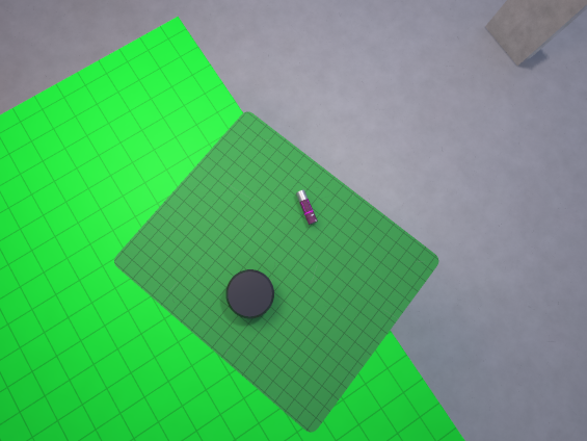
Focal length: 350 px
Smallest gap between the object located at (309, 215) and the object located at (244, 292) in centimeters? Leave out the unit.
12.3
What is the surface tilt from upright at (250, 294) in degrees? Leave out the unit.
90
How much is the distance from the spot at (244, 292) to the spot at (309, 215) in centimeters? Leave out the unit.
18.3
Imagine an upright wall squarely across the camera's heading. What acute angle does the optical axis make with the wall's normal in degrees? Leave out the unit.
78
